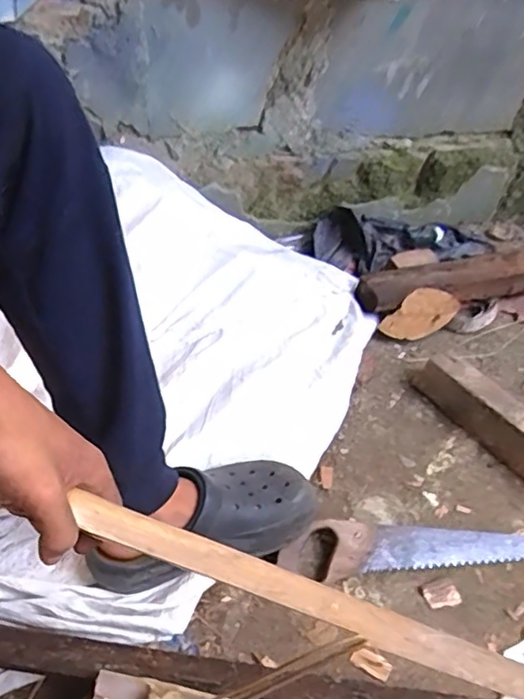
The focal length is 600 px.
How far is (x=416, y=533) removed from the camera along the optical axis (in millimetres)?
768

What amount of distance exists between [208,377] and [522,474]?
0.447 metres

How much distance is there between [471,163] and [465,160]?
1.3 centimetres

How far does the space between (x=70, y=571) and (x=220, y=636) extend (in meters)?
0.193

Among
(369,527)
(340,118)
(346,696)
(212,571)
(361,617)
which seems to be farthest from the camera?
(340,118)

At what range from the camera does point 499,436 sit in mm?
869

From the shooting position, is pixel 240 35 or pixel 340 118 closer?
pixel 240 35

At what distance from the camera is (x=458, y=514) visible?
81.4cm

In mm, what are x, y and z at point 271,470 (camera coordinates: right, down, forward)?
(9, 150, 712)

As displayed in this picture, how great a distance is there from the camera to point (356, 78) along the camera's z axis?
0.987 m

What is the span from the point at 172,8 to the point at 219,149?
20.2 centimetres

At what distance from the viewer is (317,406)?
843 millimetres

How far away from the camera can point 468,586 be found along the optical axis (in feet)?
2.449

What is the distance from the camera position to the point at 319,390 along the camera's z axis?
2.802ft

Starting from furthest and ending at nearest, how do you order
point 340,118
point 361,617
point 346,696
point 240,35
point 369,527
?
point 340,118, point 240,35, point 369,527, point 346,696, point 361,617

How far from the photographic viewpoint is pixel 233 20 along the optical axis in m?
0.876

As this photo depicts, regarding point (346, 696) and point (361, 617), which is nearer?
point (361, 617)

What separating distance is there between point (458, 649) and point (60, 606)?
0.403 m

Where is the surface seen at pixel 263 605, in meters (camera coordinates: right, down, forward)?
(0.001, 0.310, 0.687)

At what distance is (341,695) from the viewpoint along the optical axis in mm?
571

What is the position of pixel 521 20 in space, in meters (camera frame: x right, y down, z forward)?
(0.349, -0.447, 0.997)

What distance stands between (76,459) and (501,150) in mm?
1010

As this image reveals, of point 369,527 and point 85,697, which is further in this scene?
point 369,527
